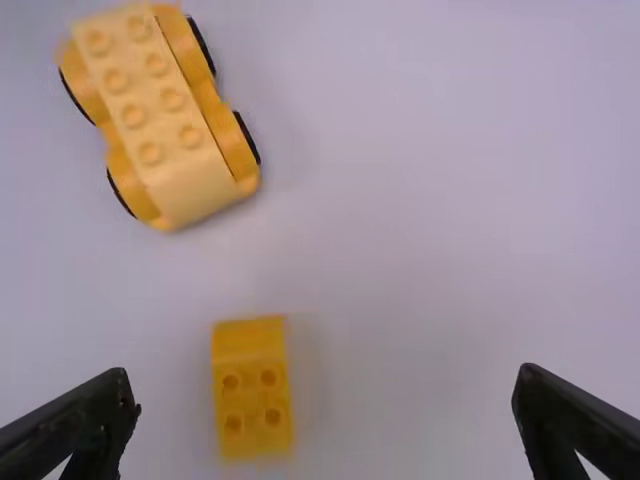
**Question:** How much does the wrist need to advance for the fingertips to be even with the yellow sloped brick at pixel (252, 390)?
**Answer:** I'd say 0.047 m.

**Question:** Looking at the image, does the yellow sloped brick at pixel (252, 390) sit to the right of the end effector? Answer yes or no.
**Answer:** no

